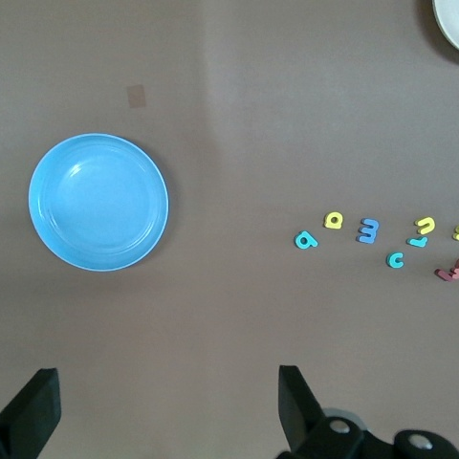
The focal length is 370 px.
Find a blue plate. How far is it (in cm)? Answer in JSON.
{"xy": [98, 201], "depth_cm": 54.6}
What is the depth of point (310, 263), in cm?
57.7
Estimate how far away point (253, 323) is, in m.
0.598
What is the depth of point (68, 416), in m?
0.632
